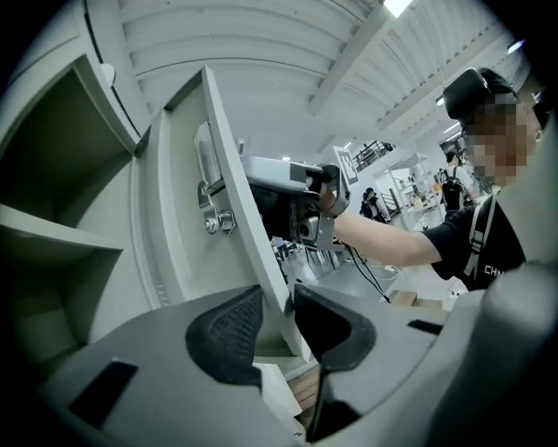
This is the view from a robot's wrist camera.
**Question:** which is nearer, the spot at (309, 111) or the spot at (320, 171)
**Answer:** The spot at (320, 171).

**Question:** nearer the camera? the spot at (289, 238) or the spot at (271, 98)
**Answer:** The spot at (289, 238).

**Question:** Give me the depth of the spot at (398, 169).
**Answer:** 1.810 m.

**Question:** The spot at (296, 208) — depth?
**Answer:** 0.166 m.

**Question:** Quick one: depth of the spot at (327, 209)?
**Answer:** 0.157 m.

**Question:** If I drew a straight line from the spot at (289, 238) to the spot at (327, 209), how long would it be?
**Answer:** 0.066 m.

**Question:** Find the distance between the spot at (309, 111) and the spot at (398, 169).
**Answer:** 1.900 m.

**Question:** Let me check the distance from the spot at (296, 208) to the spot at (271, 98).
**Answer:** 1.572 m.

